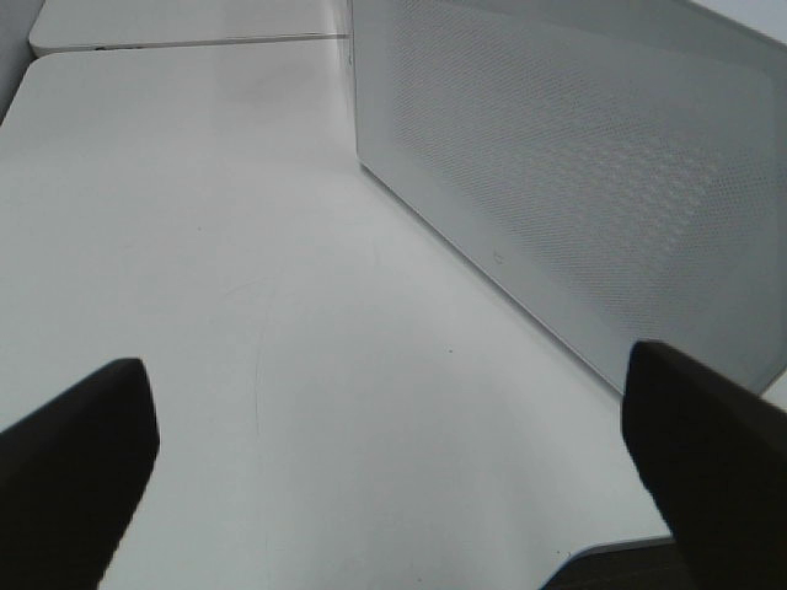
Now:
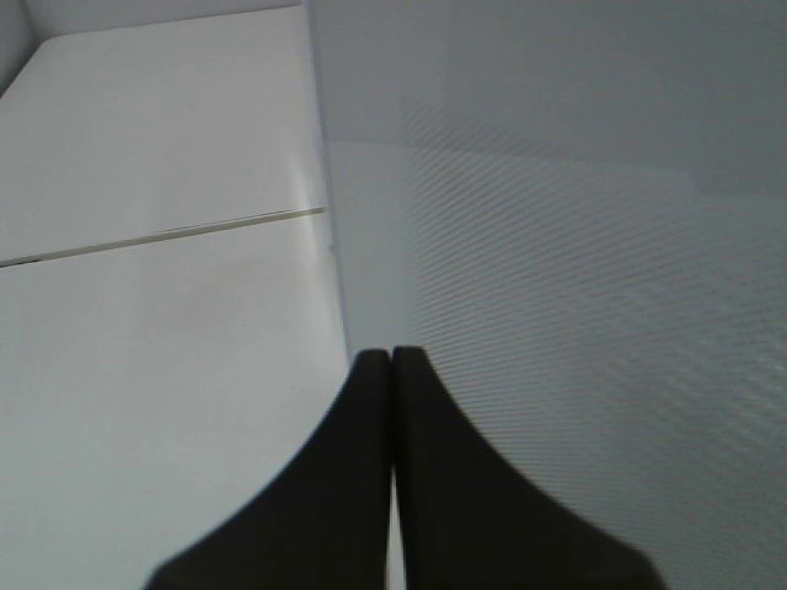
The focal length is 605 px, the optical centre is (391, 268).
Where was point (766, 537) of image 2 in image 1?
[523, 172]
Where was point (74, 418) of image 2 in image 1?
[181, 145]
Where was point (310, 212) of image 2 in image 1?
[337, 36]
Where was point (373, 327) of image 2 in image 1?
[372, 93]
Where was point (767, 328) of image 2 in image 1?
[521, 67]
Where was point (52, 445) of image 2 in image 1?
[170, 158]
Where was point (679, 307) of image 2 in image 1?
[496, 61]
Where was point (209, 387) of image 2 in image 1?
[266, 139]
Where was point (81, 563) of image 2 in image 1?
[195, 213]
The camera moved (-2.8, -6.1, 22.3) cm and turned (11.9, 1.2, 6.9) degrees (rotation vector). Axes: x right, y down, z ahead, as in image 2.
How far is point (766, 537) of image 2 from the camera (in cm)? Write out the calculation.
Match in image 1: (523, 172)
Lens distortion: small
Corrected for the turn = (523, 172) rotated by (-11.9, -1.2, -6.9) degrees = (503, 284)
Shift in x = 503 - 766 = -263 px
Pixels from centre = 503 - 391 = 112 px
Depth = (focal length × move right - pixels from centre × move ahead) / shift = (605 × (-2.8) - 112 × 22.3) / (-263) = (-1694 - 2497.6) / (-263) = -4191.6 / (-263) = 15.9 cm
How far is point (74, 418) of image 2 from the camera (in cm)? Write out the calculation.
Match in image 1: (181, 145)
Lens distortion: small
Corrected for the turn = (181, 145) rotated by (-11.9, -1.2, -6.9) degrees = (164, 298)
Shift in y = 298 - 418 = -120 px
Pixels from centre = 298 - 268 = 30 px
Depth = (focal length × move down - pixels from centre × move ahead) / shift = (605 × (-6.1) - 30 × 22.3) / (-120) = (-3690.5 - 669) / (-120) = -4359.5 / (-120) = 36.3 cm
